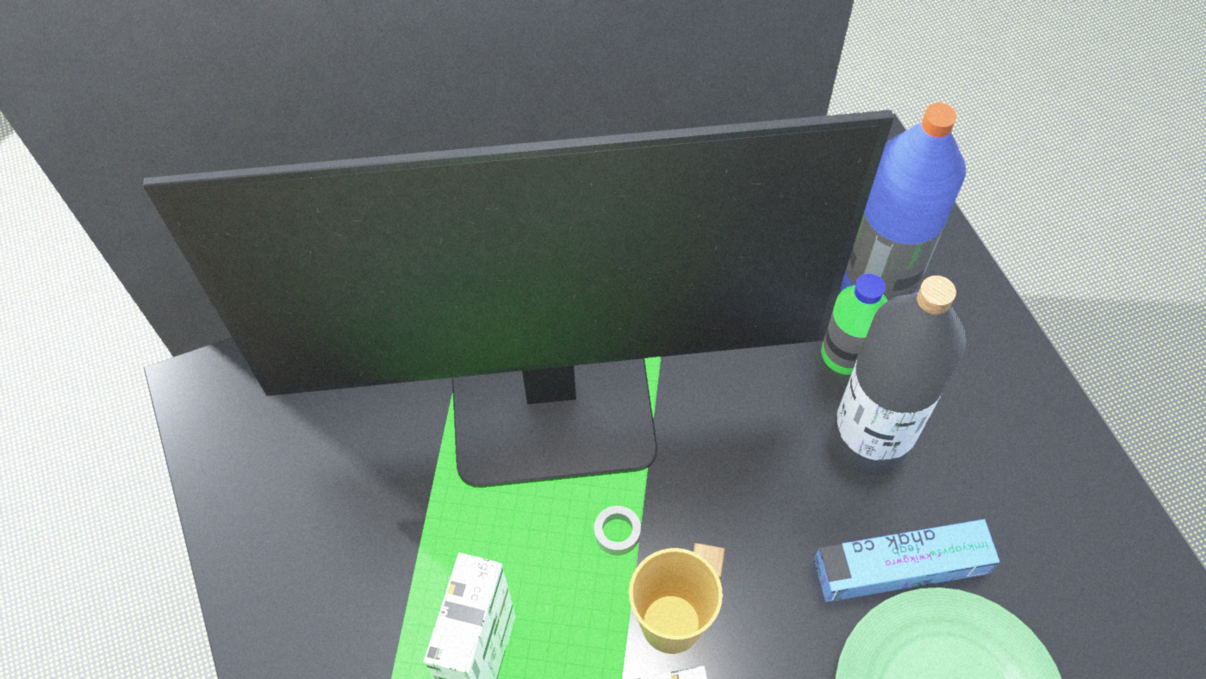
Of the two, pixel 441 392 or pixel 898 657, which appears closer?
pixel 898 657

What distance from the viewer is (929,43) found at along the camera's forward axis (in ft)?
8.126

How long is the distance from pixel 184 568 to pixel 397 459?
83.6 cm

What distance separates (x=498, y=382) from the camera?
131.3 centimetres

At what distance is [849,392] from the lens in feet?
3.888

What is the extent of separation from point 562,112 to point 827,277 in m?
0.524

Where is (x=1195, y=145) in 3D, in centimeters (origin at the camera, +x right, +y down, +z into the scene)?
(118.6, -38.9, 233.7)

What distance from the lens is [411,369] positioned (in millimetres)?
1179

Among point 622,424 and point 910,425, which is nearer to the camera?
point 910,425

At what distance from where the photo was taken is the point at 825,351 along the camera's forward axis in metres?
1.322

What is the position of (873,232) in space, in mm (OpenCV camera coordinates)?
(288, -114, 1241)

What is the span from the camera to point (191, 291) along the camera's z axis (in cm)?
150.8

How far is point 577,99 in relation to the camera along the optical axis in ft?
4.878

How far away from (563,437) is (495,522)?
119 millimetres

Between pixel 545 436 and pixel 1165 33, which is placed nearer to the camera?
pixel 545 436

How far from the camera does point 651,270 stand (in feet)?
3.494

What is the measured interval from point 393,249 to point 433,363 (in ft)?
0.679
